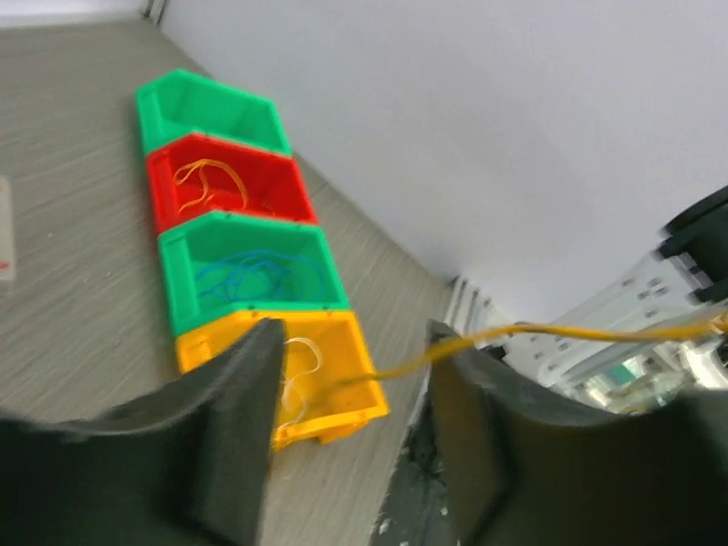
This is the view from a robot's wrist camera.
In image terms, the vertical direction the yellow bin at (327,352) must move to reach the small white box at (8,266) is up.
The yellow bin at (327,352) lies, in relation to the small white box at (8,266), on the right side of it in the image.
